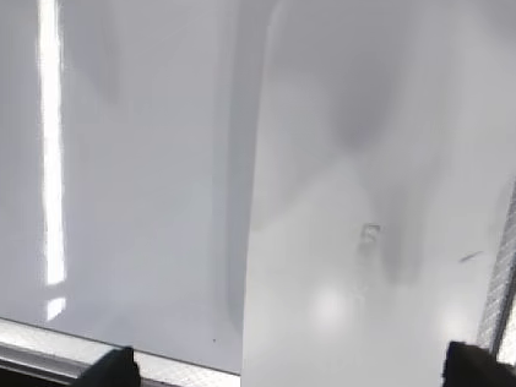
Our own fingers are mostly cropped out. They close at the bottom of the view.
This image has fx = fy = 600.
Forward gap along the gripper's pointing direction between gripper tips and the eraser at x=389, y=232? Roughly 3.5 cm.
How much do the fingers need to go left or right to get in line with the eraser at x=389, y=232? Roughly 2.5 cm right for the eraser at x=389, y=232.
